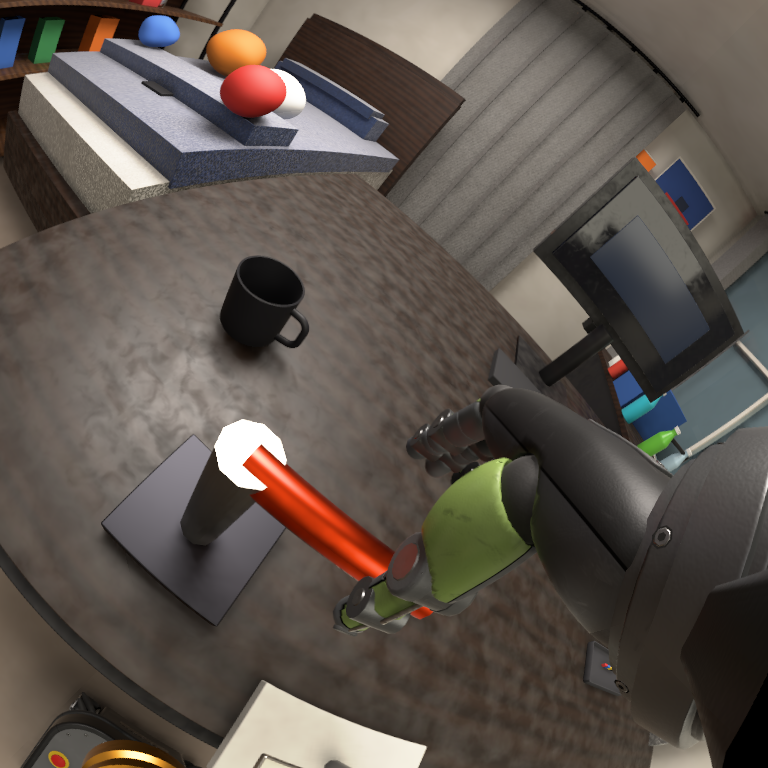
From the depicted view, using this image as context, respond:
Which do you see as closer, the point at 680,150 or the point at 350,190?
the point at 350,190

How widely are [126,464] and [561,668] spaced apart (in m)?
0.77

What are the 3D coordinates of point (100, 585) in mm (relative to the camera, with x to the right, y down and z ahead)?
(-257, 183, 210)

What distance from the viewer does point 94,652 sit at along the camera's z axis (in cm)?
18.7

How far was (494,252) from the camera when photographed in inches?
99.16

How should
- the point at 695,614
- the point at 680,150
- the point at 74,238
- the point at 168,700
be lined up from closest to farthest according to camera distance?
1. the point at 695,614
2. the point at 168,700
3. the point at 74,238
4. the point at 680,150

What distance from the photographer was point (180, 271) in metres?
0.46

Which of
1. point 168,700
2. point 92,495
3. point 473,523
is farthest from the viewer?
point 92,495

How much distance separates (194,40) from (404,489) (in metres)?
3.90

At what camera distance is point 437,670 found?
13.82 inches

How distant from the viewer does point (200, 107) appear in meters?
0.85

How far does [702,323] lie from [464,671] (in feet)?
3.70

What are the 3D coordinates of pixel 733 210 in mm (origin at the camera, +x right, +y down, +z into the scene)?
(2779, -1380, 1572)

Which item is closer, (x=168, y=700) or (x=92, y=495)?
(x=168, y=700)

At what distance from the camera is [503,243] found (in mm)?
2454

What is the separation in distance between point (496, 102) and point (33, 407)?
2.87m

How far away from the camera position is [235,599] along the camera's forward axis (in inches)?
10.46

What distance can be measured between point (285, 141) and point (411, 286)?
775mm

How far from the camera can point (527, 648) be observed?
44.7cm

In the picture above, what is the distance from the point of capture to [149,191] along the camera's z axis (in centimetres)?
70.7

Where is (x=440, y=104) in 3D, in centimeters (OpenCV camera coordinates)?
(36.9, -182.5, 178.9)

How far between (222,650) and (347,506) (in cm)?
23.5

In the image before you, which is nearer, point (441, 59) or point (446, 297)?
point (446, 297)
